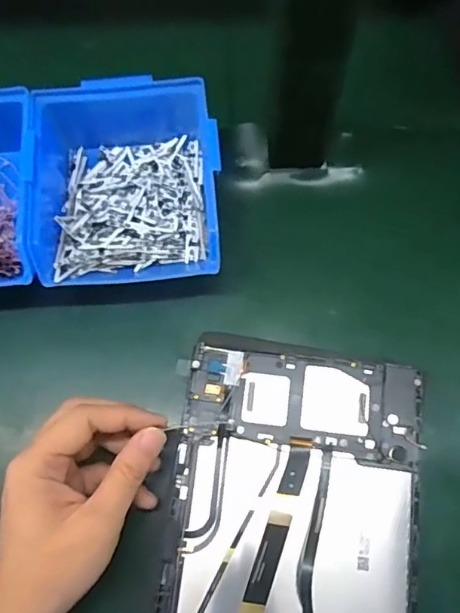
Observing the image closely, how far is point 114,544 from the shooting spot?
0.942 ft

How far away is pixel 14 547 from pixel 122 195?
9.92 inches

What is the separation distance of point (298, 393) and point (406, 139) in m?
0.230

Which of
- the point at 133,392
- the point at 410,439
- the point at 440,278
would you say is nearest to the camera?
the point at 410,439

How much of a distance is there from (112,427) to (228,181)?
0.211m

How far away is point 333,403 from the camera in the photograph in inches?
13.18

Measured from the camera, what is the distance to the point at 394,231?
0.398 metres

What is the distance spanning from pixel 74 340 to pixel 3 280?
73 millimetres

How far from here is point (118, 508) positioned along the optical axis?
0.288 meters

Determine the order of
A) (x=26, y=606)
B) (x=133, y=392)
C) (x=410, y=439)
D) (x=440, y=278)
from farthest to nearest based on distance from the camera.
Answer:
1. (x=133, y=392)
2. (x=440, y=278)
3. (x=410, y=439)
4. (x=26, y=606)

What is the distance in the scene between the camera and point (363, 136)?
42.5 centimetres

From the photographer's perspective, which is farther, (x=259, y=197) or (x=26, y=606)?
(x=259, y=197)

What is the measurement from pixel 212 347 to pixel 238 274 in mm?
74

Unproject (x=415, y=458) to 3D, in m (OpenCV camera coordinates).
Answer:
(0.115, 0.095, 0.320)

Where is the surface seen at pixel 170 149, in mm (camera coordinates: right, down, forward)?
(-47, -122, 418)

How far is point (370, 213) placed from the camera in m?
0.404

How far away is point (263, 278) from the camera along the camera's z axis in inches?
15.61

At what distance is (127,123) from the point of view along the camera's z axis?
0.406 meters

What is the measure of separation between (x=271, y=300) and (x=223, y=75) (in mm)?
208

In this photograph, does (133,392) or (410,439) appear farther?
(133,392)

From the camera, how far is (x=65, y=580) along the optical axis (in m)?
0.273

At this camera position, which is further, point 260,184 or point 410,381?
point 260,184

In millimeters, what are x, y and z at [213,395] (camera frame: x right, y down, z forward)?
(-11, 58, 337)
